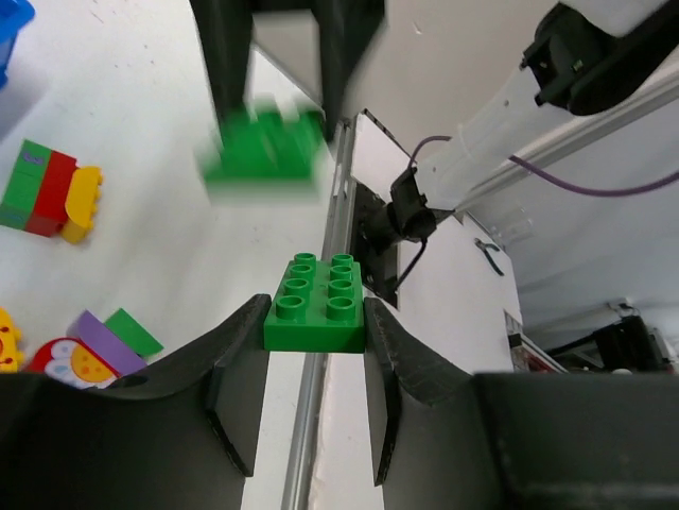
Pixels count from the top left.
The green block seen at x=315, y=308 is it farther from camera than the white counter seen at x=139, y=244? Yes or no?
No

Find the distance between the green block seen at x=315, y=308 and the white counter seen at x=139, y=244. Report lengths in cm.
~31.6 cm

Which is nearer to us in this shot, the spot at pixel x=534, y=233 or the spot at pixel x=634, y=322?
The spot at pixel x=534, y=233

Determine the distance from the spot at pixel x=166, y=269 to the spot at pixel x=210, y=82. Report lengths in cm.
~29.8 cm

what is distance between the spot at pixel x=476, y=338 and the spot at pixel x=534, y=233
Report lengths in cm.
~46.3 cm

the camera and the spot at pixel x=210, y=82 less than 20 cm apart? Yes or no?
Yes

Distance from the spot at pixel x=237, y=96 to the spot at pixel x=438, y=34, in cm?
~67.9 cm

